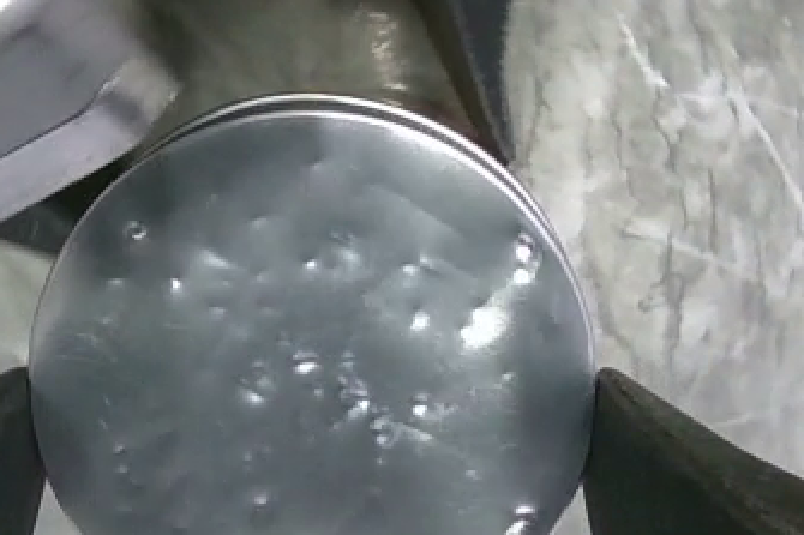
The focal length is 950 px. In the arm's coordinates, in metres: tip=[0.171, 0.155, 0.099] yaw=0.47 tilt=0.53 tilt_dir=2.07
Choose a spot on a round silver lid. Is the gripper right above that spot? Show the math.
Round silver lid: pixel (315, 373)
Spot straight below the gripper: (309, 390)
Error right in the image ≈ 0.001 m
Error up in the image ≈ 0.009 m
Image right, in the arm's axes = (cos(yaw), sin(yaw)) = (cos(0.47), sin(0.47)) = (0.892, 0.453)
Image up, in the arm's axes = (-sin(yaw), cos(yaw)) = (-0.453, 0.892)
Move = error right * image right + error up * image up = 0.001 * (0.892, 0.453) + 0.009 * (-0.453, 0.892) = (-0.003, 0.008) m
New position = tip + move = (0.171, 0.155) + (-0.003, 0.008) = (0.168, 0.163) m
Distance to move = sqrt((-0.003)^2 + 0.008^2) = 0.009 m
Lined up (within 0.02 m)? 0.009 < 0.02, so yes
